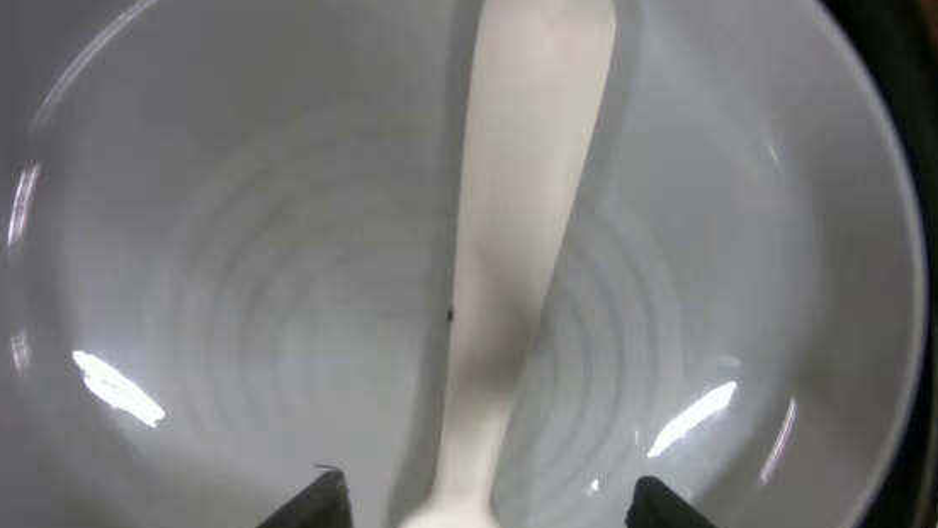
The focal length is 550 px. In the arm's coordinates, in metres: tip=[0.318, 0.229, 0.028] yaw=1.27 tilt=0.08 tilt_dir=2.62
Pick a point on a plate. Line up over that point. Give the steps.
Plate: pixel (197, 316)
Going straight down, the gripper lands at: (478, 410)
Error right in the image ≈ -0.061 m
Error up in the image ≈ 0.021 m
Image right, in the arm's axes = (cos(yaw), sin(yaw)) = (cos(1.27), sin(1.27)) = (0.296, 0.955)
Image up, in the arm's axes = (-sin(yaw), cos(yaw)) = (-0.955, 0.296)
Move = error right * image right + error up * image up = -0.061 * (0.296, 0.955) + 0.021 * (-0.955, 0.296) = (-0.038, -0.052) m
Goal = tip + move = (0.318, 0.229) + (-0.038, -0.052) = (0.280, 0.177) m
Distance to move = sqrt((-0.038)^2 + (-0.052)^2) = 0.064 m
Lined up to begin with (within 0.02 m)? 0.064 >= 0.02, so no
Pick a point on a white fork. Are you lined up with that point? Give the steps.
White fork: pixel (544, 41)
Going straight down, the gripper lands at: (478, 410)
Error right in the image ≈ 0.011 m
Error up in the image ≈ 0.075 m
Image right, in the arm's axes = (cos(yaw), sin(yaw)) = (cos(1.27), sin(1.27)) = (0.296, 0.955)
Image up, in the arm's axes = (-sin(yaw), cos(yaw)) = (-0.955, 0.296)
Move = error right * image right + error up * image up = 0.011 * (0.296, 0.955) + 0.075 * (-0.955, 0.296) = (-0.068, 0.033) m
Goal = tip + move = (0.318, 0.229) + (-0.068, 0.033) = (0.250, 0.262) m
Distance to move = sqrt((-0.068)^2 + 0.033^2) = 0.076 m
Lined up (within 0.02 m)? 0.076 >= 0.02, so no
